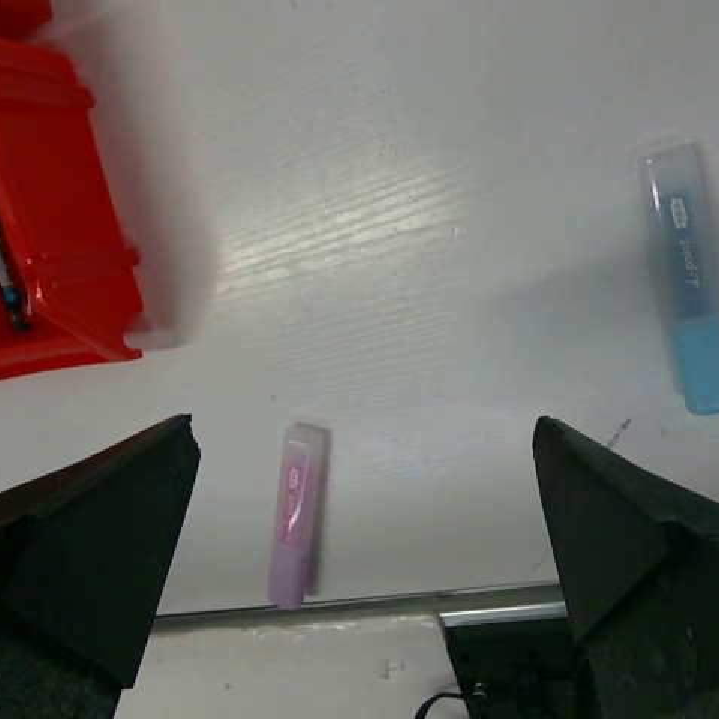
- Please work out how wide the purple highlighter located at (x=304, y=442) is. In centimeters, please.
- 2.3 cm
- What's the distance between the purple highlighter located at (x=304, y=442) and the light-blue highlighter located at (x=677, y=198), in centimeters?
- 22.6 cm
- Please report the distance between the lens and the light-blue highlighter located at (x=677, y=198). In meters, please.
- 0.251 m
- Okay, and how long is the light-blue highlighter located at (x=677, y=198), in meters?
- 0.116 m
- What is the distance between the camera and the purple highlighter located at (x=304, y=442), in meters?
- 0.338 m
